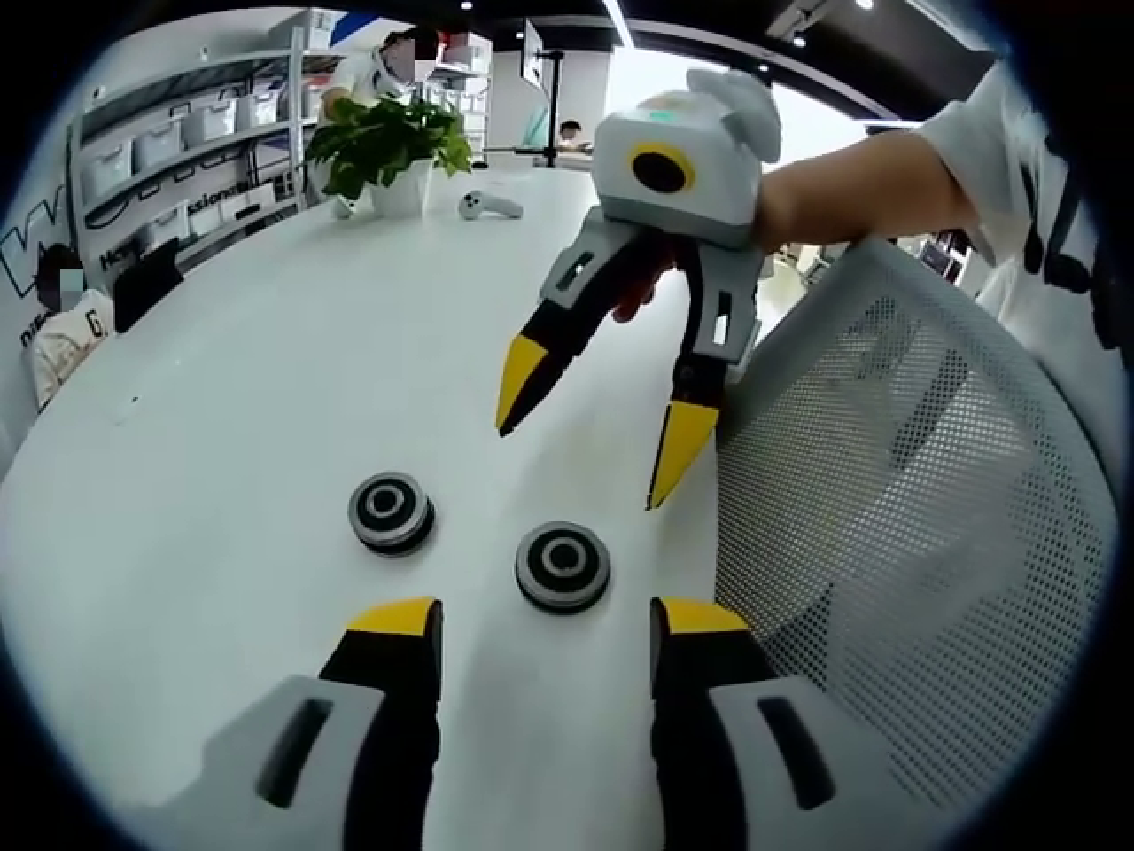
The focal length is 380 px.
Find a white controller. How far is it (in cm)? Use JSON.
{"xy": [473, 202], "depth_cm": 60.3}
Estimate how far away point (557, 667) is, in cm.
13.9
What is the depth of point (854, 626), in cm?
11.7
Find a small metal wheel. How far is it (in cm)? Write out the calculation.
Location: (560, 557)
Endpoints: (516, 567), (608, 567)
Size in the image = 608 - 516 = 92 px
True size: about 4.0 cm
Distance from the camera = focal length * true size / size in the image = 380 * 4.0 / 92 = 16.5 cm
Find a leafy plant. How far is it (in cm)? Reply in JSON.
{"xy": [372, 142], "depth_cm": 48.1}
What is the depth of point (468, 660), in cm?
13.7
